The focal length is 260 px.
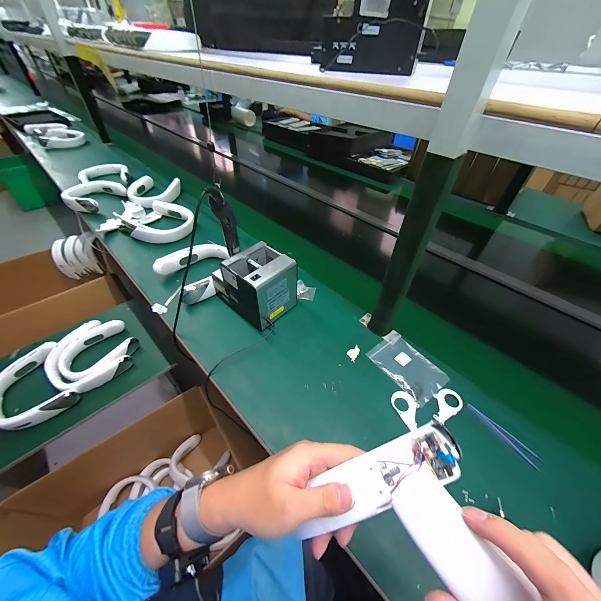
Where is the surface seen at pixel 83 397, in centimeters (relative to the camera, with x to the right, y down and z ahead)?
(-64.1, 28.8, 76.8)

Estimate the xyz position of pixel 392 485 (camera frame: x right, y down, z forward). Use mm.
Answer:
(78, 157, 222)

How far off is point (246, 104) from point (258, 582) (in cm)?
278.0

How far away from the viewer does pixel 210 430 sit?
1163mm

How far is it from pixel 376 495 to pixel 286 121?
92.34 inches

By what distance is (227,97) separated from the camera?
6.940 feet

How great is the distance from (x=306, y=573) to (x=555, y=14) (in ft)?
5.774

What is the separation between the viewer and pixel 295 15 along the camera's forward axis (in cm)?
111.0

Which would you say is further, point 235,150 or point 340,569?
point 235,150

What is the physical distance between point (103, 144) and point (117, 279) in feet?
3.506

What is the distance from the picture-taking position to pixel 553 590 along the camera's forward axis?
12.9 centimetres

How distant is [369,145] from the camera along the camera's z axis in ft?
4.902

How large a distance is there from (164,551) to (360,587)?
0.455m

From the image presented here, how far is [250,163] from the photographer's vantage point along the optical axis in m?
2.533

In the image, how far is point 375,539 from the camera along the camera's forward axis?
0.377 m

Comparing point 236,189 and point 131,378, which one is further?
point 236,189

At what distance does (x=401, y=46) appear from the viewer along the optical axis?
481mm

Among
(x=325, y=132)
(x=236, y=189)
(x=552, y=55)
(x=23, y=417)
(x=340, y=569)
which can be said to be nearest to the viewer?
(x=340, y=569)

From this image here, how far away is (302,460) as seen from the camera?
9.32 inches

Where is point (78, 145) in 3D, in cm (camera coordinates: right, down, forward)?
(-141.7, -99.0, 165.8)

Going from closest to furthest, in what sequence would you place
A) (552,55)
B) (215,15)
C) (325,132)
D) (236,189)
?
1. (552,55)
2. (215,15)
3. (325,132)
4. (236,189)

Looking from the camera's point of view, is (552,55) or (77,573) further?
(552,55)

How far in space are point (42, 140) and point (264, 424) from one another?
2.230 meters
